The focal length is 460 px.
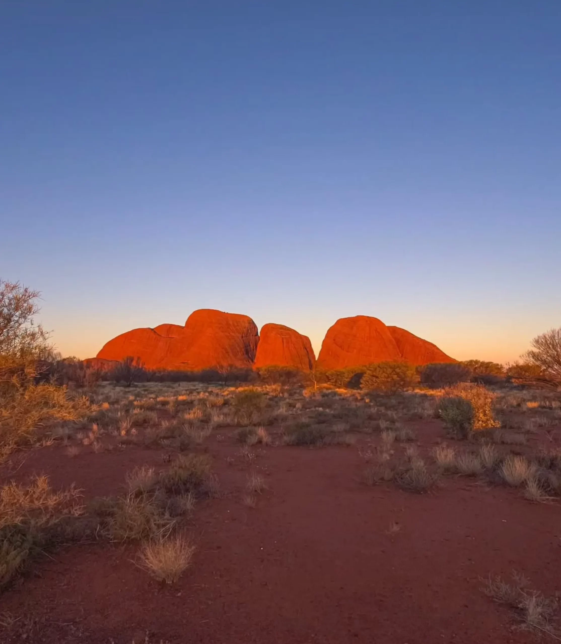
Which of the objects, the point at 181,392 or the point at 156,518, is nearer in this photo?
the point at 156,518

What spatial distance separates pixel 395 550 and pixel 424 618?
1.52m

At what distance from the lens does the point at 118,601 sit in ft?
14.5

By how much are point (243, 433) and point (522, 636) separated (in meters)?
10.4

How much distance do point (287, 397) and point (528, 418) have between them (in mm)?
15866

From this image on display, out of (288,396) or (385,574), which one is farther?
(288,396)

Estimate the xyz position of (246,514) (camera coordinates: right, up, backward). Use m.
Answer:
(-0.51, -2.91, -6.95)

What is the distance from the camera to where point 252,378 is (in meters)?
56.7

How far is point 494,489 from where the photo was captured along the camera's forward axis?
8289 millimetres

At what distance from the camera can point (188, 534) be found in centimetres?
604

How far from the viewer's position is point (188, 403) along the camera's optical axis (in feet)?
79.7

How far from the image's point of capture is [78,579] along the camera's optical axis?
15.8 feet

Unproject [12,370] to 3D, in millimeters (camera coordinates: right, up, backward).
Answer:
(-3192, -578, -5496)

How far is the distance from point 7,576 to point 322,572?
3.22m

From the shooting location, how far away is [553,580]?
4.93m

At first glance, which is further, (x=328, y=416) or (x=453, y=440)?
(x=328, y=416)

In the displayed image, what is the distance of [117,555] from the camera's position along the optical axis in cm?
536

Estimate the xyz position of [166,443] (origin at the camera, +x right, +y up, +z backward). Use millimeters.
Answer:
(-3089, -3315, -12516)

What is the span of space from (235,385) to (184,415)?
3456cm

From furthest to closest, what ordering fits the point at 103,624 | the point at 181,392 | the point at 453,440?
the point at 181,392 > the point at 453,440 > the point at 103,624

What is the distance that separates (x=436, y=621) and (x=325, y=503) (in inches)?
139

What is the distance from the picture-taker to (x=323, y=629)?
406 cm

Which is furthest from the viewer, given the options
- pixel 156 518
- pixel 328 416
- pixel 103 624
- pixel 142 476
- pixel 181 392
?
pixel 181 392
